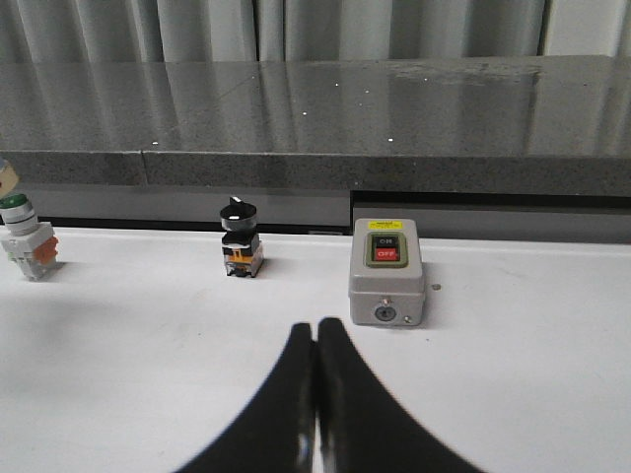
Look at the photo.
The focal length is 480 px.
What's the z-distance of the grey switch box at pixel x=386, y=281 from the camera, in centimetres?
37.3 centimetres

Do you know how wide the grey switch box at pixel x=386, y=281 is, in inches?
2.2 inches

